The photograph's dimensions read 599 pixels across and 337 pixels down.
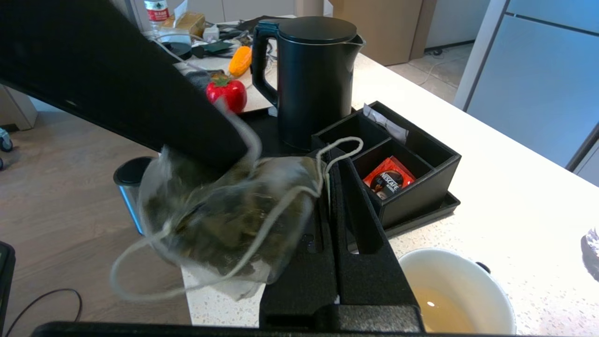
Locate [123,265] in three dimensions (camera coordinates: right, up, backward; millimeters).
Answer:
(-795, -433, -1350)

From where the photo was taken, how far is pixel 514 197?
1.434ft

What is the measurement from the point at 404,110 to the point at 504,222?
1.018 ft

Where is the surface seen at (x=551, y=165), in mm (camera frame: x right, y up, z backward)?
(415, 7, -491)

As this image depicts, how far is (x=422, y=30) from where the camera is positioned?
2.873m

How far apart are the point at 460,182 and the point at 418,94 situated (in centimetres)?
29.8

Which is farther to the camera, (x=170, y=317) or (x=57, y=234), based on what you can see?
(x=57, y=234)

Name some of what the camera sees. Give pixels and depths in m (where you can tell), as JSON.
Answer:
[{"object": "red packet", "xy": [388, 178], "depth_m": 0.400}, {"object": "black compartment box", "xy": [412, 159], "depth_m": 0.389}, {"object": "tea bag", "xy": [220, 220]}]

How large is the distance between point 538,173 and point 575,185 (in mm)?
49

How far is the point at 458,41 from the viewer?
3288mm

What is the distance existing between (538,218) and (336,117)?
320 millimetres

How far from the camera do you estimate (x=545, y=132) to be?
135.4 cm

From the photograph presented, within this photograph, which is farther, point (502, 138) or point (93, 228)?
point (93, 228)

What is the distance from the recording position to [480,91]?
1.622m

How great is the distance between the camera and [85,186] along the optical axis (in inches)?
69.29

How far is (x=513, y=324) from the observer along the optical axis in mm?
211

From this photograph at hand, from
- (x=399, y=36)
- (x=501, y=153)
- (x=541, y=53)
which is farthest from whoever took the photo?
(x=399, y=36)

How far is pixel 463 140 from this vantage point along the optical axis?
54.9 cm
